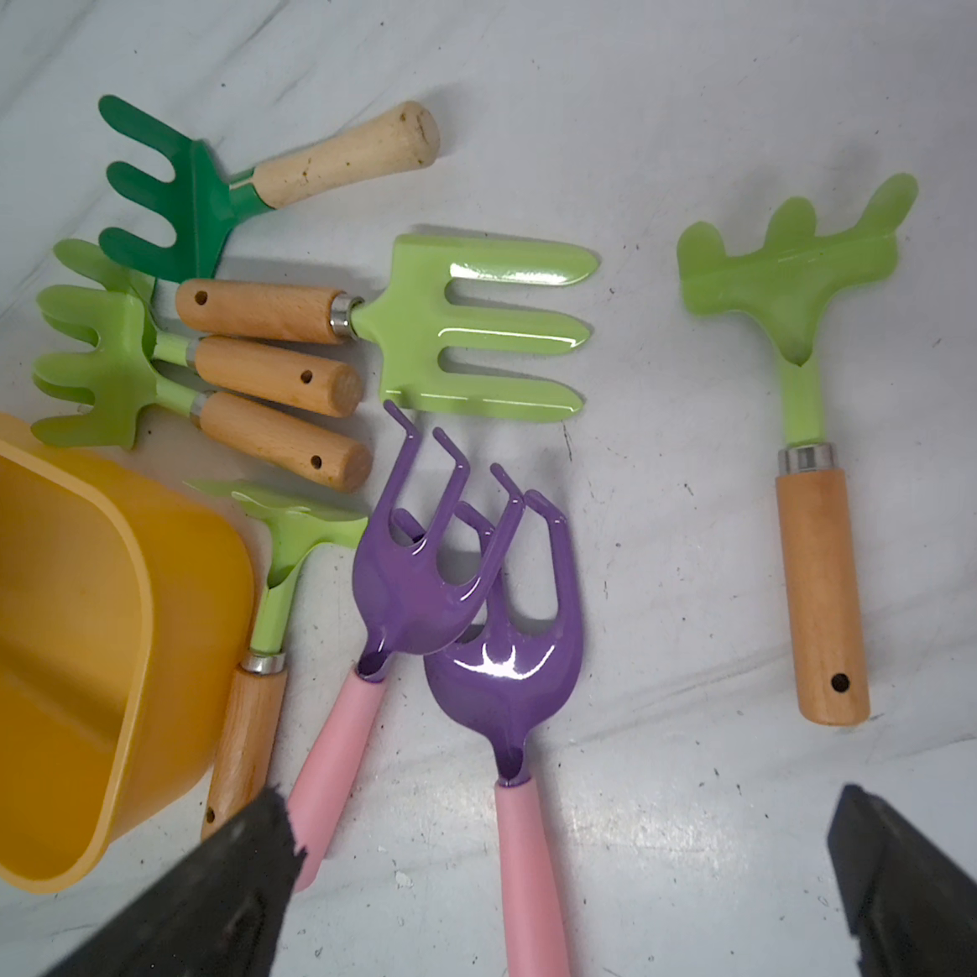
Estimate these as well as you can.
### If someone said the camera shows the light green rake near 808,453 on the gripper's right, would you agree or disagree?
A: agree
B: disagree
A: agree

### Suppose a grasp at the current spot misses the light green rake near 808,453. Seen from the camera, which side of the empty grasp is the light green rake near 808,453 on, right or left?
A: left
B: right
B: right

